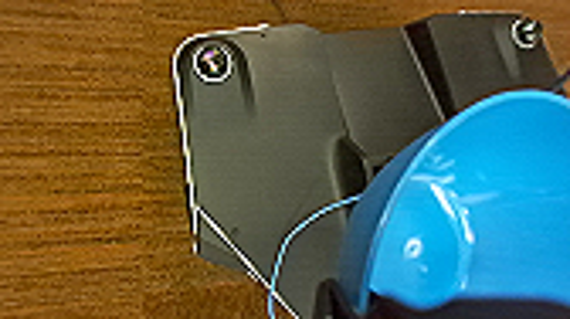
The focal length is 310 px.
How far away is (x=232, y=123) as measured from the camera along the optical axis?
426mm

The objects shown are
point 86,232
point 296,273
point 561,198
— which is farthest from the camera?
point 86,232

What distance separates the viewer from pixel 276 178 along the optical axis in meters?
0.415

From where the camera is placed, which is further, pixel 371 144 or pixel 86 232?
pixel 86 232

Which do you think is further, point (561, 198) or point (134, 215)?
point (134, 215)

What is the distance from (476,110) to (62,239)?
0.747 meters

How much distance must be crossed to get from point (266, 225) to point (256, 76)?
0.215 m

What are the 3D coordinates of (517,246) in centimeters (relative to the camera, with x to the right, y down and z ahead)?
(13.3, 5.0, 17.6)

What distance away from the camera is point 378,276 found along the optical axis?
170 mm

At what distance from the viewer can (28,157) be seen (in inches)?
25.29

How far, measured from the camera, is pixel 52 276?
62.3 cm

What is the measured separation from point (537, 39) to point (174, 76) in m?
0.637

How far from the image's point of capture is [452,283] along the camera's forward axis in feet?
0.601

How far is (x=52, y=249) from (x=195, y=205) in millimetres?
443

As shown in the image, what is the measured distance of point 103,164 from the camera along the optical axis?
1.439ft

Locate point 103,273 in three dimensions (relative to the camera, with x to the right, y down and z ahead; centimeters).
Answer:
(-37.7, 23.7, 64.0)

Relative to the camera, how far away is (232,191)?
0.402 metres
